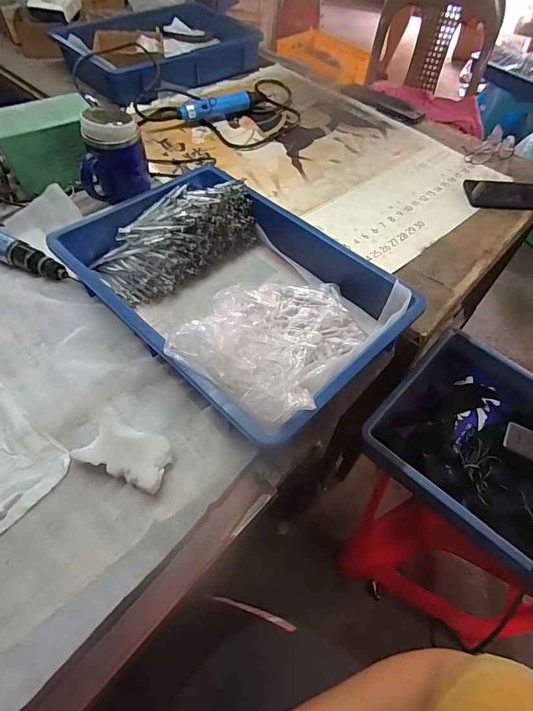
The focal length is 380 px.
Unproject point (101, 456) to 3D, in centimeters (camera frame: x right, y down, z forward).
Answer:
(-17.0, 10.6, 40.1)

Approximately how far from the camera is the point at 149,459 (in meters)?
0.401

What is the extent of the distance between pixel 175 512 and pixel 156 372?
0.174m

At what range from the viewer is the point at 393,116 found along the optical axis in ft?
3.006

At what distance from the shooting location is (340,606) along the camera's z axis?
869 mm

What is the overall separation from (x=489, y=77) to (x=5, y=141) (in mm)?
1982

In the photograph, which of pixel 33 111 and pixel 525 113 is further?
pixel 525 113

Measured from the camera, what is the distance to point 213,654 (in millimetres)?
391

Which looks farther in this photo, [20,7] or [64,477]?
[20,7]

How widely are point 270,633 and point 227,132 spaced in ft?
2.918

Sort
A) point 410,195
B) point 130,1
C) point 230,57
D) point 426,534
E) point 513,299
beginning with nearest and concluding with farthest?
point 426,534 < point 410,195 < point 230,57 < point 130,1 < point 513,299

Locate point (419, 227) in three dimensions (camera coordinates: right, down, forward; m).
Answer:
(0.272, -0.224, 0.680)

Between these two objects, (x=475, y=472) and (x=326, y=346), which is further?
(x=475, y=472)

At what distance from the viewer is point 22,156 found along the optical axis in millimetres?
626

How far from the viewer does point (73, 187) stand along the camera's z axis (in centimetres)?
68.7

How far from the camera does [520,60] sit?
64.39 inches

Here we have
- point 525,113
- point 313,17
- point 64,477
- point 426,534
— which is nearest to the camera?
point 64,477

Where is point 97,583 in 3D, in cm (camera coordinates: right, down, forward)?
(-15.3, 20.8, 34.4)

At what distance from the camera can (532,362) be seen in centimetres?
122.5

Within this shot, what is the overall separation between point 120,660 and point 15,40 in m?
1.305

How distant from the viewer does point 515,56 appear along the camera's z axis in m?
1.644

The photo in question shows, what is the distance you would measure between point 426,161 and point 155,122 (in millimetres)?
569

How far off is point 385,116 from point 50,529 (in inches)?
40.73
